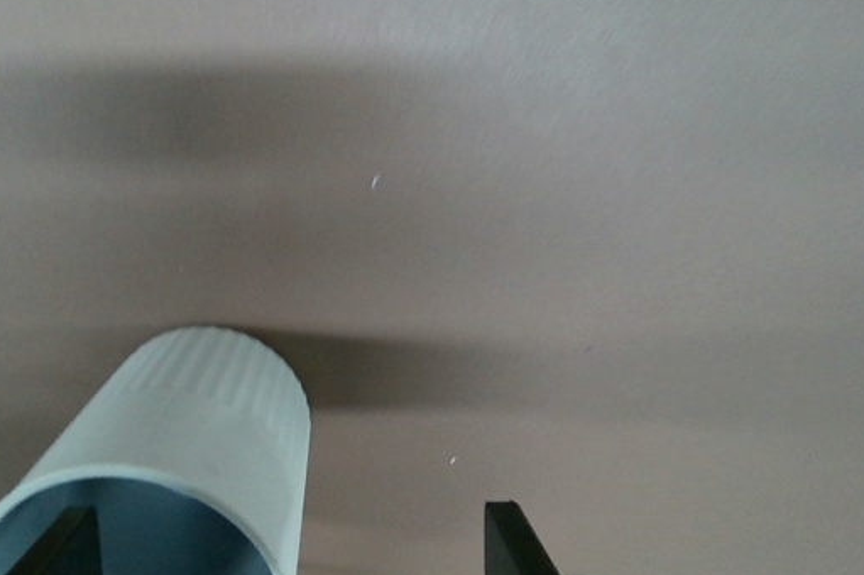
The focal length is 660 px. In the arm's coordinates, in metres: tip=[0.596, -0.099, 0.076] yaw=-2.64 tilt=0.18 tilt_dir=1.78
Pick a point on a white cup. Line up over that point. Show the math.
White cup: pixel (185, 454)
Where the gripper would land: (294, 513)
Error right in the image: about -0.026 m
Error up in the image: about 0.017 m
Image right, in the arm's axes = (cos(yaw), sin(yaw)) = (cos(-2.64), sin(-2.64)) = (-0.877, -0.481)
Image up, in the arm's axes = (-sin(yaw), cos(yaw)) = (0.481, -0.877)
Move = error right * image right + error up * image up = -0.026 * (-0.877, -0.481) + 0.017 * (0.481, -0.877) = (0.031, -0.002) m
Target = tip + move = (0.596, -0.099) + (0.031, -0.002) = (0.627, -0.101) m
Length of the move = sqrt(0.031^2 + (-0.002)^2) = 0.031 m
Lined up to begin with (within 0.02 m)? 0.031 >= 0.02, so no
